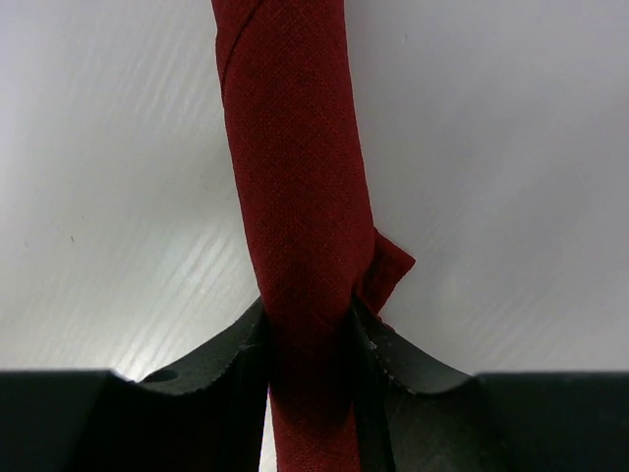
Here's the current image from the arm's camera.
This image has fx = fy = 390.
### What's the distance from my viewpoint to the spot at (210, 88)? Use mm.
143 mm

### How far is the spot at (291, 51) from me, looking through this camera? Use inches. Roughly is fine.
4 in

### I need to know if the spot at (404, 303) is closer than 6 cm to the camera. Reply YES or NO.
NO

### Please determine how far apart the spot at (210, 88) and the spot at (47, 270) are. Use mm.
118 mm

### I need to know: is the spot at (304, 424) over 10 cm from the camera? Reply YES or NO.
YES

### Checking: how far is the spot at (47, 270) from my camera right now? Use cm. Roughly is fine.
18 cm

